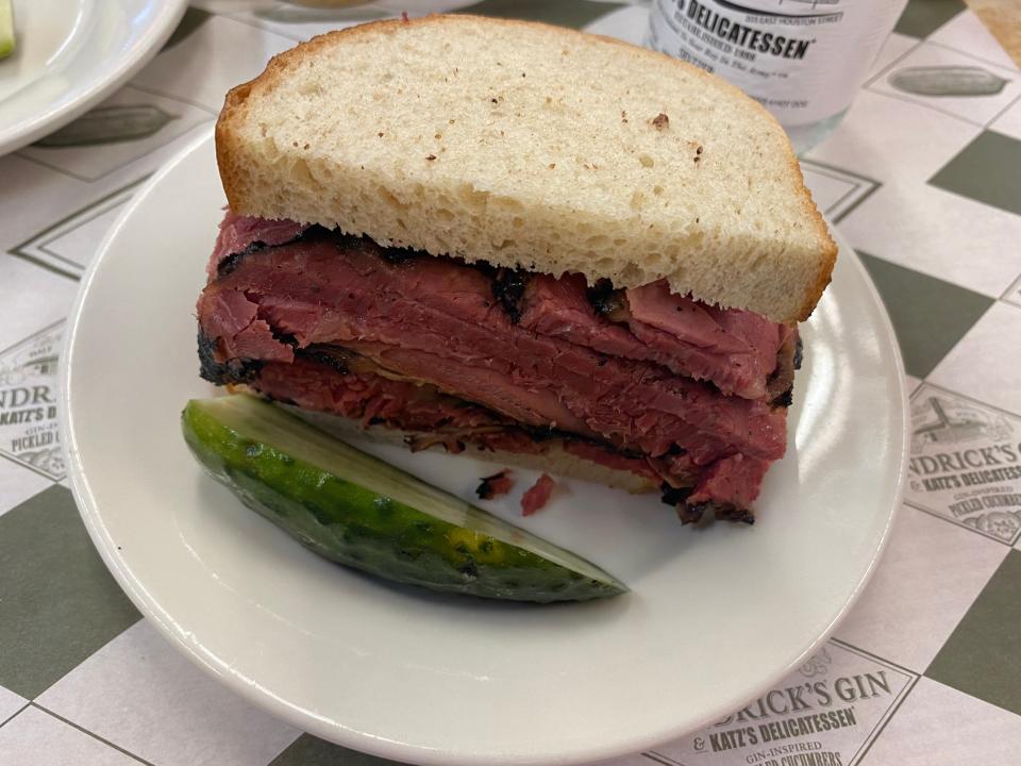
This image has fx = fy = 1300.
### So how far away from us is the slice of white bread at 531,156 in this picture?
0.266 m

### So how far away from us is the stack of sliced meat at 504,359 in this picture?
0.276 m

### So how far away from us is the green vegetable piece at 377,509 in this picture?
0.247 m

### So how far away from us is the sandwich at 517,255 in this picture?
0.264 m

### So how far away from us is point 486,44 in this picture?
0.299 m

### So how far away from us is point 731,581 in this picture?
0.257 m

